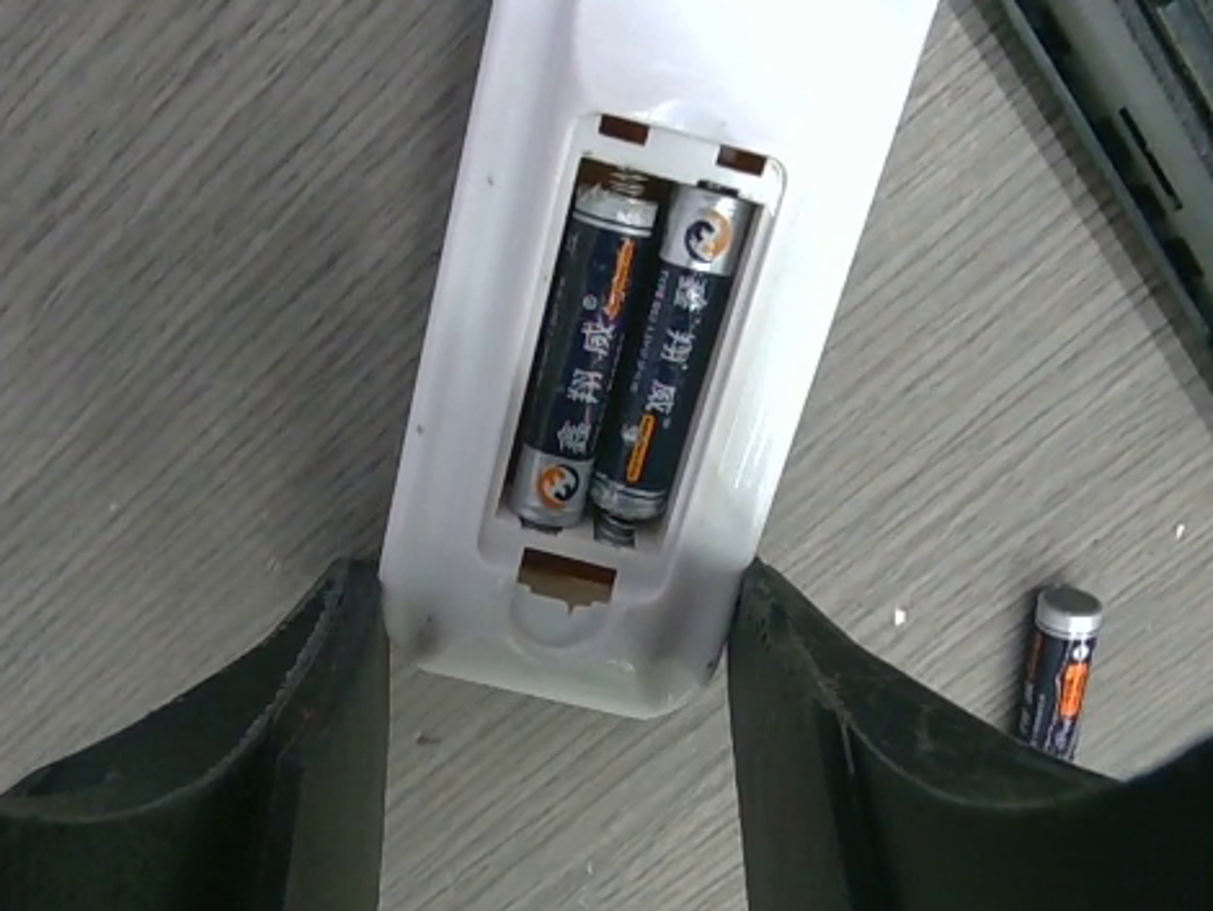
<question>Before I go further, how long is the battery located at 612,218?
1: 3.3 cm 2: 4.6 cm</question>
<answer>2</answer>
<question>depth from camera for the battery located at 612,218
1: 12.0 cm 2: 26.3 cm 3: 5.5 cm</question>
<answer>1</answer>
